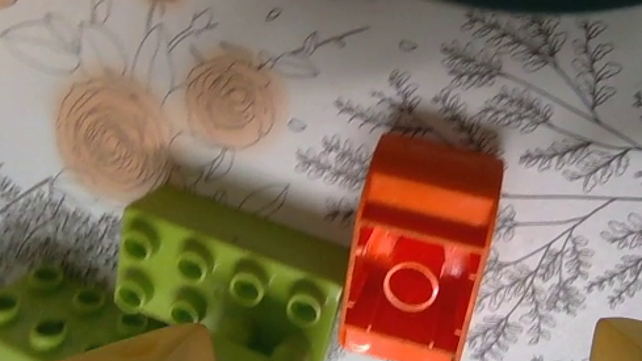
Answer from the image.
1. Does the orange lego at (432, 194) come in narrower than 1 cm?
no
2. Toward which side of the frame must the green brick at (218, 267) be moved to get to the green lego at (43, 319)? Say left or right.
left
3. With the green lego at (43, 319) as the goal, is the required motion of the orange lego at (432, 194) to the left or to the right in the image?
left
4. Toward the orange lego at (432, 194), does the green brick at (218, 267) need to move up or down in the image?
up
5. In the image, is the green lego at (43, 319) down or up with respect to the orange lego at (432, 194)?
down
